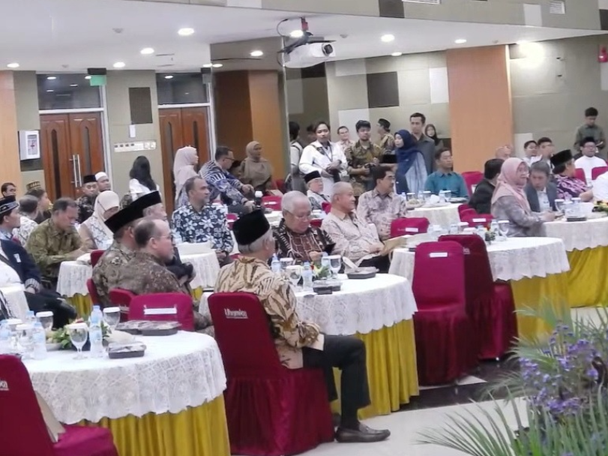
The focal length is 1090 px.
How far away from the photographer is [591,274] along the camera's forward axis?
9.94 m

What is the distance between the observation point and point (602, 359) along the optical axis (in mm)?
3571

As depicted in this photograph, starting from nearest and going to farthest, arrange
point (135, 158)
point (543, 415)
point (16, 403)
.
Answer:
point (543, 415), point (16, 403), point (135, 158)

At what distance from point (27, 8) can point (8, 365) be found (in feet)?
21.5

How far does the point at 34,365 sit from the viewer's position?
4739 millimetres

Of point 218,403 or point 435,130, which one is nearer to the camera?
point 218,403

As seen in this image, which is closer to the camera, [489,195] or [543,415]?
[543,415]

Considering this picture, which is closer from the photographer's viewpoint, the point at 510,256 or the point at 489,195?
the point at 510,256

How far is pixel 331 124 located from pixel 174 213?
11.1 meters

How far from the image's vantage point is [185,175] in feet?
40.7

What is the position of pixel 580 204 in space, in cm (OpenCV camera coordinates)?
(257, -22, 1018)

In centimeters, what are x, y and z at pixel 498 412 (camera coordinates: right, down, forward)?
(53, 51, 302)

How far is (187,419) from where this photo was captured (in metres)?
4.89

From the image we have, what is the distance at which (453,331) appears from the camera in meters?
7.27

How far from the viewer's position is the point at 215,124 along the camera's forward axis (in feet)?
49.5

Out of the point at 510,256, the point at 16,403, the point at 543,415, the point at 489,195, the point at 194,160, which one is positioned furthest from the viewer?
the point at 194,160

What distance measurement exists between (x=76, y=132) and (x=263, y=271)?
13.2 meters

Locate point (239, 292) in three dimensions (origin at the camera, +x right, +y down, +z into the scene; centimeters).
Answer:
(-33, 33, 563)

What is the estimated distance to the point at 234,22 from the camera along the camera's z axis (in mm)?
12697

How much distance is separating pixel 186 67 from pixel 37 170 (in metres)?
3.51

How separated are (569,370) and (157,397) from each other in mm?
1959

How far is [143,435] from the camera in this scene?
15.8 feet

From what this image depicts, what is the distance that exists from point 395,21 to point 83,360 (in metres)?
10.0
